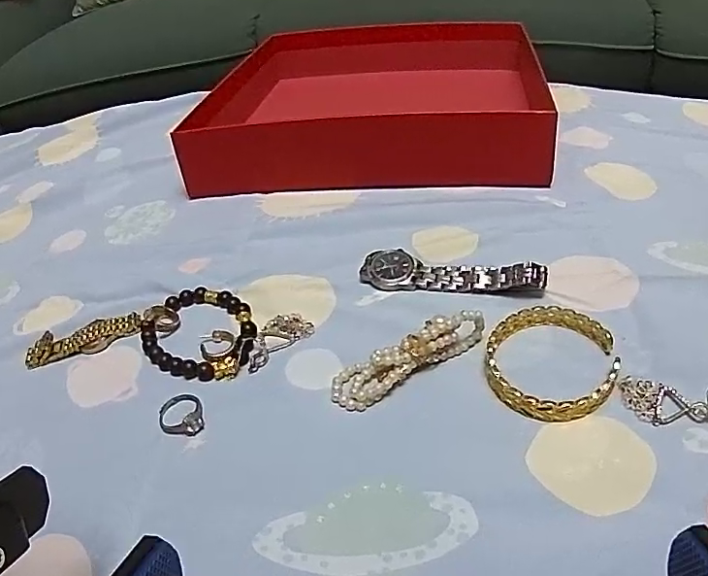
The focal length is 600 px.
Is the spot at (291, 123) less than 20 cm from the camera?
no
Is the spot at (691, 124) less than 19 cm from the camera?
no
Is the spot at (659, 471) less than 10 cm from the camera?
no
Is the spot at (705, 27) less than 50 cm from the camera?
no
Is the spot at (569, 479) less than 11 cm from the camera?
no
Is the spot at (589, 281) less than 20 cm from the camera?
no
